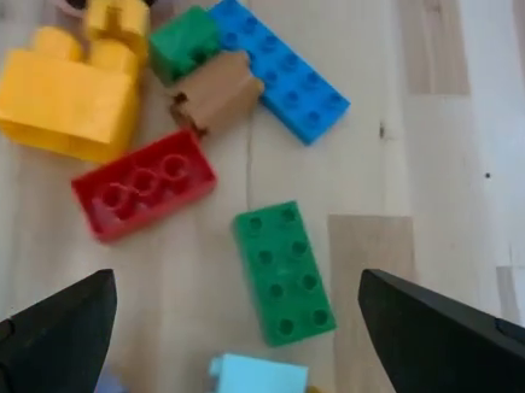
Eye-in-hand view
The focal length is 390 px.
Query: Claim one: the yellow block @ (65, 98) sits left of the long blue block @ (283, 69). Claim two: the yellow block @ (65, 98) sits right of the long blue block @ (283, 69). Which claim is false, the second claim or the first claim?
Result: The second claim.
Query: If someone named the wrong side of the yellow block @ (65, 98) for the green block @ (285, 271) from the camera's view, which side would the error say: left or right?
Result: Left.
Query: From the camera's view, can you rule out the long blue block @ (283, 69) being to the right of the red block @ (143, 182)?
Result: No.
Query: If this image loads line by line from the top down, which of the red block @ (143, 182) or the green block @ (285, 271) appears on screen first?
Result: The red block.
